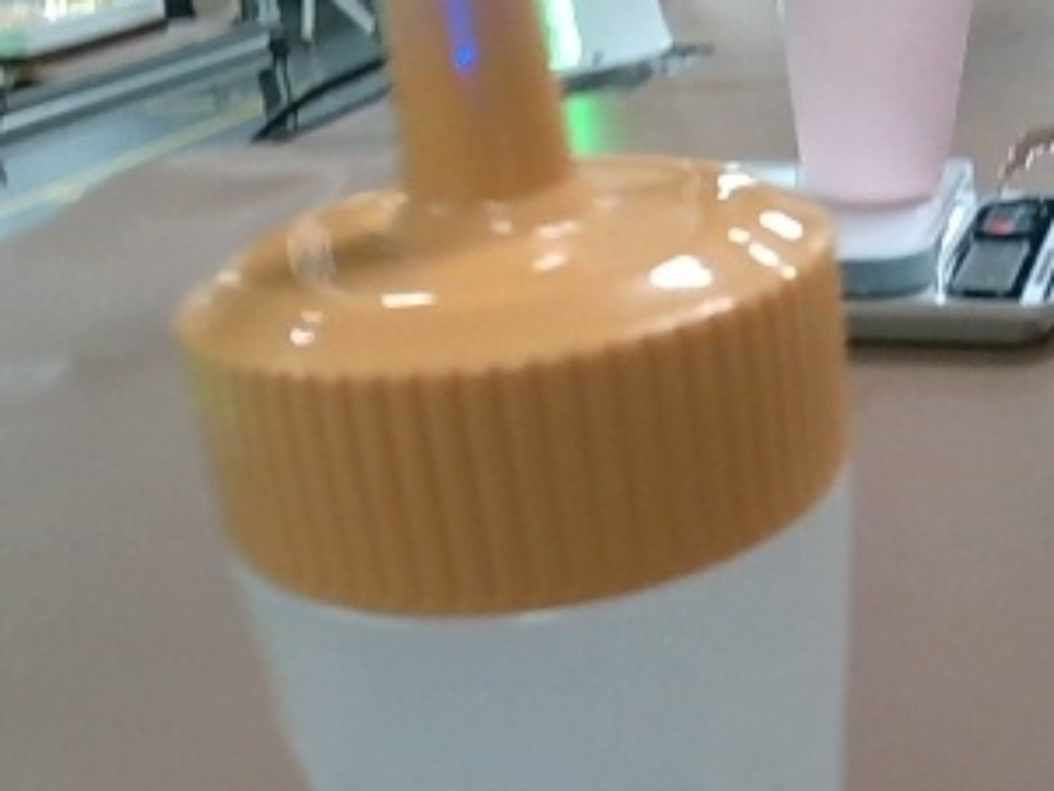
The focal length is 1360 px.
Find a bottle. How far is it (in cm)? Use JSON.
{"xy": [523, 397], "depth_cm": 8.4}
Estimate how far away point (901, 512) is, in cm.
39.2
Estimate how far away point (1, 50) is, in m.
1.720
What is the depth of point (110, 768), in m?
0.326
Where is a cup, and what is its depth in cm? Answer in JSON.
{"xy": [873, 29], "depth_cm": 50.1}
